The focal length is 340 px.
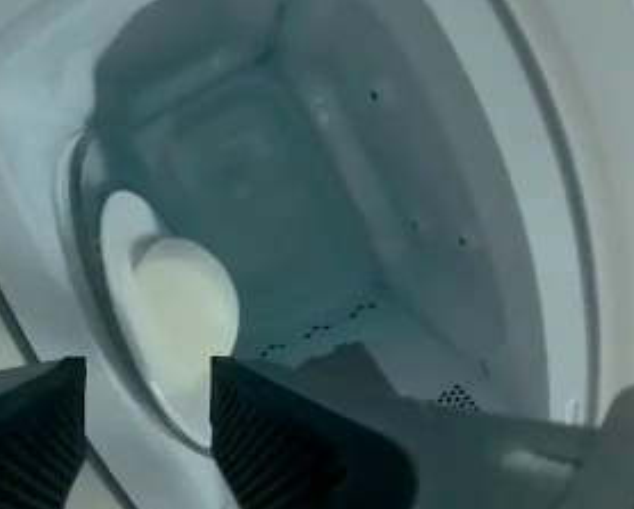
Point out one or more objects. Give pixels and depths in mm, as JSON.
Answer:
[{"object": "plate", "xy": [165, 311], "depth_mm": 162}]

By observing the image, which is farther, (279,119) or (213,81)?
(279,119)

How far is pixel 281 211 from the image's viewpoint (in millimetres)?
388

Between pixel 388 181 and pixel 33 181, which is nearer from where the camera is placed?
pixel 33 181

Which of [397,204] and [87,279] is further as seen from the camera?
[397,204]

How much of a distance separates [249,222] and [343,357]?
169 millimetres

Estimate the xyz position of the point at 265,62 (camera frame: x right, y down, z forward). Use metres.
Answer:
(-0.041, -0.198, 0.329)

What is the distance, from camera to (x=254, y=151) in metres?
0.36

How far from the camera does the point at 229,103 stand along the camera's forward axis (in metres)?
0.34

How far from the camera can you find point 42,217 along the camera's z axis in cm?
10.9

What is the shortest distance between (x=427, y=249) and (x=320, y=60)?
17.1 cm

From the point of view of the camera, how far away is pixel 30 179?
109 mm

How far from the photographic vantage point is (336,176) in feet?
1.23

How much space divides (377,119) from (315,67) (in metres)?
0.08

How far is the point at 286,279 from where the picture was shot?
1.325 ft

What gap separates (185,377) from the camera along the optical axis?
16.6cm

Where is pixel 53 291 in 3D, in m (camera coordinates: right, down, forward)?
(-0.101, 0.019, 0.110)

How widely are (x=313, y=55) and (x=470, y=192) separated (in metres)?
0.17
